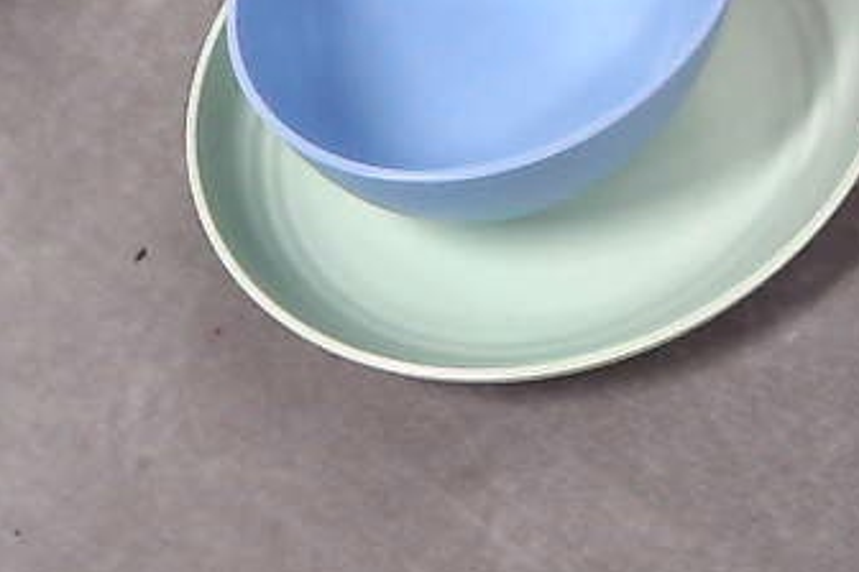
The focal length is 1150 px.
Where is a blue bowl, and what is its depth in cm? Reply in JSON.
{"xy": [469, 29], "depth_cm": 35.5}
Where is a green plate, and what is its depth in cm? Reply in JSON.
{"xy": [561, 292], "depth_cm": 32.1}
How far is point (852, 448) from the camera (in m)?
0.28
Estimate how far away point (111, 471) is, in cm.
34.9
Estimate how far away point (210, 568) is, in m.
0.33
